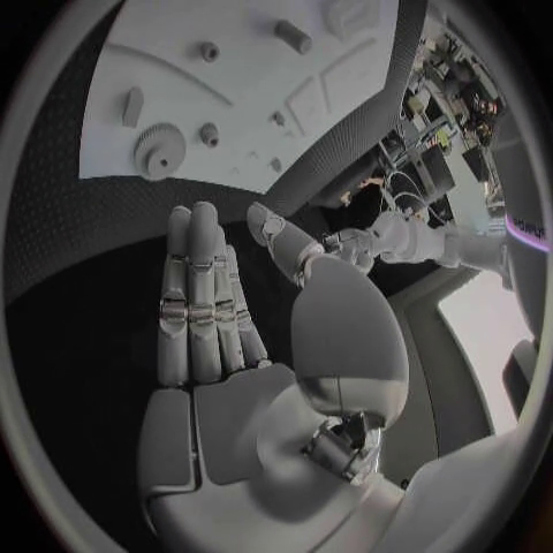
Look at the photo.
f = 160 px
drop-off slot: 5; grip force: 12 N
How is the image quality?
Dim, slightly soft, with strong fisheye distortion.

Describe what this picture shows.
A fisheye view from a robot's wrist shows its grey and white hand reaching toward a white surface with scattered grey parts, with another robot arm and a cluttered area off to the right.

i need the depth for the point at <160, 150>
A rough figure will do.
115 mm

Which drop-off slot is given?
The drop-off slot is 5.

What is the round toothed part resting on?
It is resting on a flat white surface.

